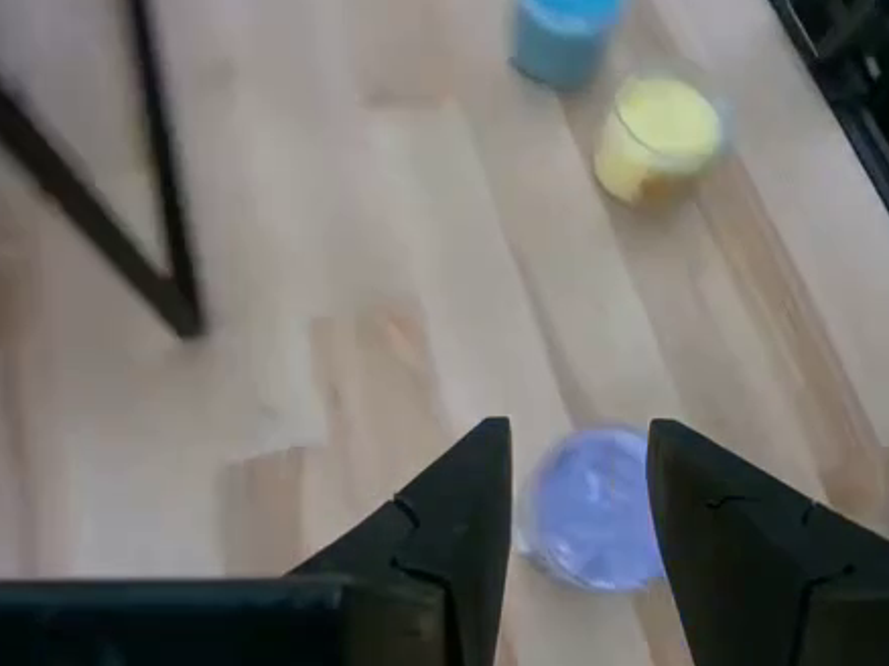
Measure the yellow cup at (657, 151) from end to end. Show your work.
Physical span ≈ 5.5 cm
Edge pixels: (638, 203), (684, 82)
Apparent span = sqrt((684 - 638)^2 + (203 - 82)^2) = 129 px
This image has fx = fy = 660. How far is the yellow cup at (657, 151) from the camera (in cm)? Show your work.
Depth = focal length * physical span / apparent span = 660 * 5.5 / 129 = 28.1 cm
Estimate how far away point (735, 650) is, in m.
0.074
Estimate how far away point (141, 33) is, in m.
0.289
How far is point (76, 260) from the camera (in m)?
0.249
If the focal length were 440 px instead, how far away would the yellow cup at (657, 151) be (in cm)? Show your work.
Depth = focal length * physical span / apparent span = 440 * 5.5 / 129 = 18.8 cm
